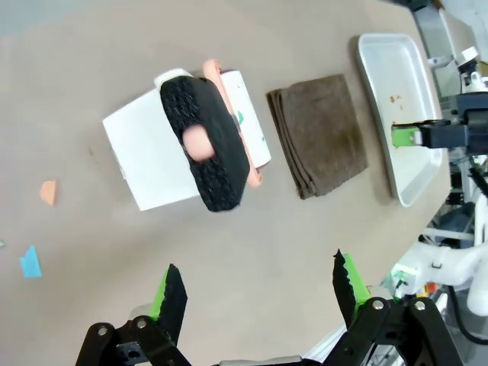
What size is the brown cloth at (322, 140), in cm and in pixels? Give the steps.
Real span ≈ 16.9 cm
Endpoints: (303, 81), (337, 187)
Apparent span = √((337 − 303)² + (187 − 81)²) = 111 px
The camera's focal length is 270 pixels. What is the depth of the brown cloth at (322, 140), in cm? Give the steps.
Depth = focal length × real span / apparent span = 270 × 16.9 / 111 = 41.1 cm
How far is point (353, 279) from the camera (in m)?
0.110
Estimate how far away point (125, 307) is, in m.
0.271
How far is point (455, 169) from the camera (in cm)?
158.1
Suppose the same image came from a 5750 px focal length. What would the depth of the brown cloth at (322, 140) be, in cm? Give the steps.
Depth = focal length × real span / apparent span = 5750 × 16.9 / 111 = 875.5 cm
